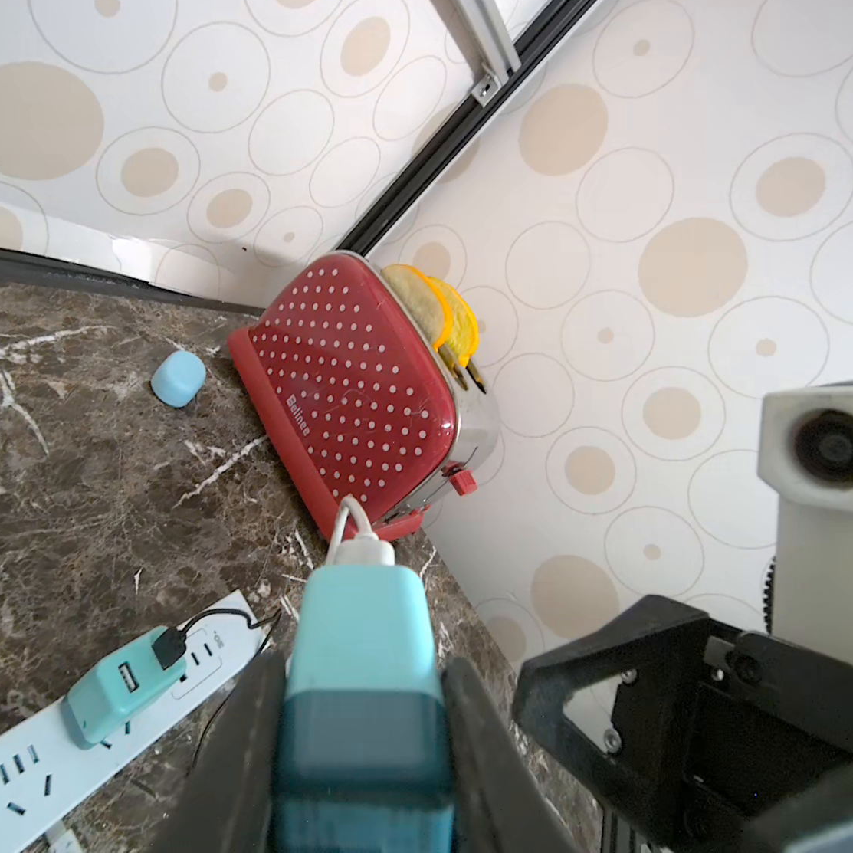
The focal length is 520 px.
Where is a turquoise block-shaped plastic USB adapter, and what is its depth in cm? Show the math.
Location: (126, 682)
Edges: (71, 724), (182, 637)
Span in the image = sqrt((182 - 71)^2 + (724 - 637)^2) = 141 px
Actual span ≈ 6.2 cm
Distance = focal length * actual span / span in the image = 520 * 6.2 / 141 = 22.9 cm
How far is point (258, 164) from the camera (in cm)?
58.7
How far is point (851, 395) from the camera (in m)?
0.142
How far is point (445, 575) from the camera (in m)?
0.651
